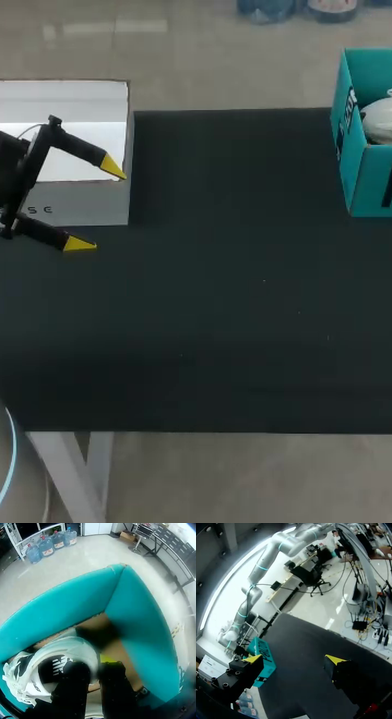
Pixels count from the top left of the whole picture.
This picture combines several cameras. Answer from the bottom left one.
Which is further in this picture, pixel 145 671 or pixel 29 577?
pixel 29 577

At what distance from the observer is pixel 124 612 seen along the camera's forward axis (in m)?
0.129

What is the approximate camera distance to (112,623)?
0.203 m

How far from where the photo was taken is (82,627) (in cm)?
19.9

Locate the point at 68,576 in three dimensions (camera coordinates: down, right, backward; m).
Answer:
(-0.136, -0.089, -0.225)

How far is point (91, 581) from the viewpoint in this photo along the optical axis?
3.11 inches

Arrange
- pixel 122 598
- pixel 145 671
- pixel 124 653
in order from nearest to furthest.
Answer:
pixel 122 598
pixel 145 671
pixel 124 653

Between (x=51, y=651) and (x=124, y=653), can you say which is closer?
(x=51, y=651)

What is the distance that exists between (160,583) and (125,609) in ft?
1.032

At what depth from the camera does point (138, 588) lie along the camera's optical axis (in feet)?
0.263

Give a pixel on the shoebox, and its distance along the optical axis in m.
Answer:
(90, 600), 0.118 m

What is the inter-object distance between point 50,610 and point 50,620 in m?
0.027

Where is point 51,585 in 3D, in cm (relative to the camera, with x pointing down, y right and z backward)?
(-10.5, -13.7, -21.4)

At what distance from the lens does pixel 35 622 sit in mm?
91

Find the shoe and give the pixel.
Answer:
[45, 665]

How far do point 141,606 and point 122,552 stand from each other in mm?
354

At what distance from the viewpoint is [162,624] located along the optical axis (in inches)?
2.78

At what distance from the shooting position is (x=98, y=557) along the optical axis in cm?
25.6

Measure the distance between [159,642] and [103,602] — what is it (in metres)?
0.111
